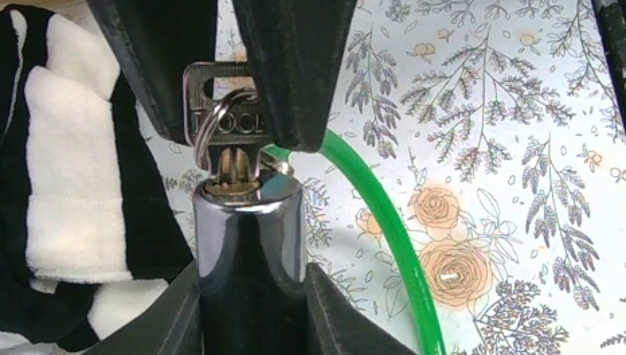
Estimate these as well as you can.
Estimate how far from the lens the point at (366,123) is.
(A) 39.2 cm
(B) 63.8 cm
A
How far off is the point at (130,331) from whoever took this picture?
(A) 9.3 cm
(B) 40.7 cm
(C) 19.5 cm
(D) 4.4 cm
A
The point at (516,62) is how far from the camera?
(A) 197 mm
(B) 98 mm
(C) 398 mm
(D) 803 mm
C
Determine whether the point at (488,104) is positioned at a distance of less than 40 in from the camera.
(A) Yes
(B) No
A
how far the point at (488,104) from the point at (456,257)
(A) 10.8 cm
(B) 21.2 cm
A
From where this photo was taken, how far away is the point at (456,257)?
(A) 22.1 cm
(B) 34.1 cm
B
